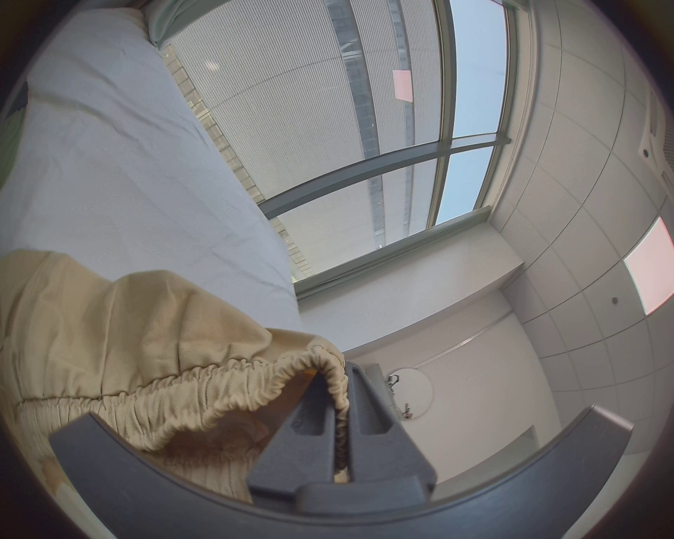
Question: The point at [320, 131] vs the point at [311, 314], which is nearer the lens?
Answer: The point at [320, 131].

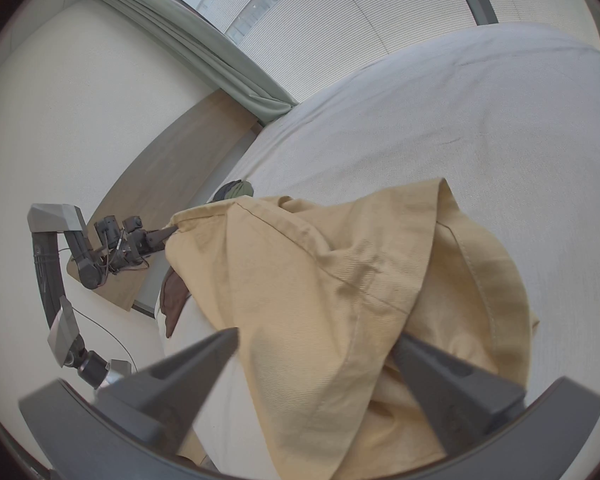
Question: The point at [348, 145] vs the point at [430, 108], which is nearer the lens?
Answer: The point at [430, 108].

